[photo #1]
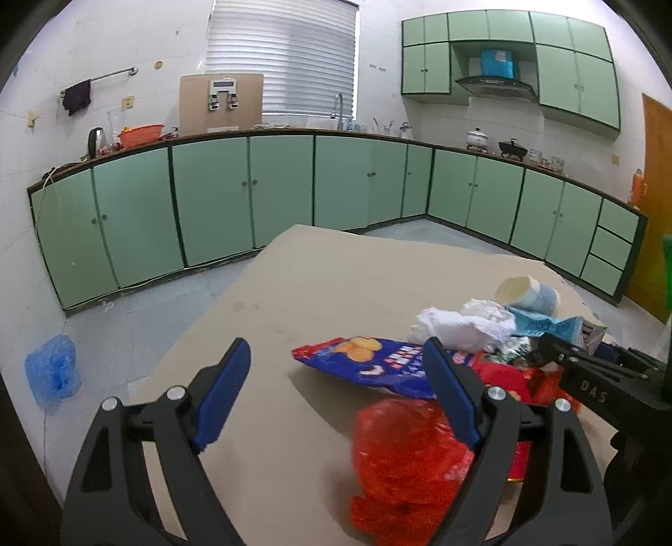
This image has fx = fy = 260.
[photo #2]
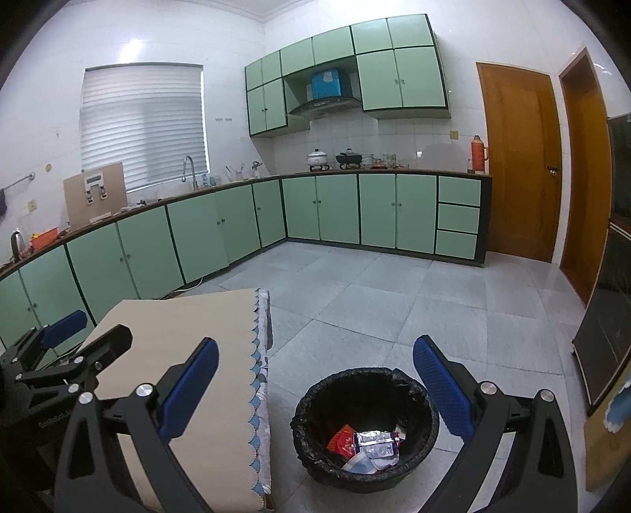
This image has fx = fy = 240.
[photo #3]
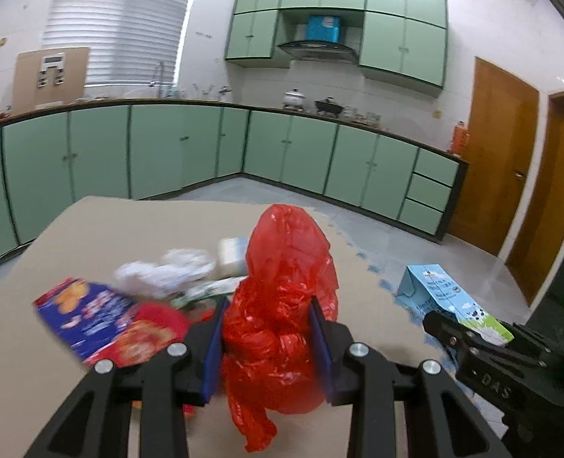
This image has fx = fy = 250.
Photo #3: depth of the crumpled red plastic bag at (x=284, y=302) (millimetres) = 105
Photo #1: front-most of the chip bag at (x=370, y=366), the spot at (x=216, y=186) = chip bag at (x=370, y=366)
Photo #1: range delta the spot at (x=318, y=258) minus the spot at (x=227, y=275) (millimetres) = -950
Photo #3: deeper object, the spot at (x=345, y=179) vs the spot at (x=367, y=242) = spot at (x=345, y=179)
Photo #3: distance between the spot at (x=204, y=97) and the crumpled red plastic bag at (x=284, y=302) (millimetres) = 2862
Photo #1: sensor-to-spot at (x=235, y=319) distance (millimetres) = 274
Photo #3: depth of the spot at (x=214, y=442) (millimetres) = 124
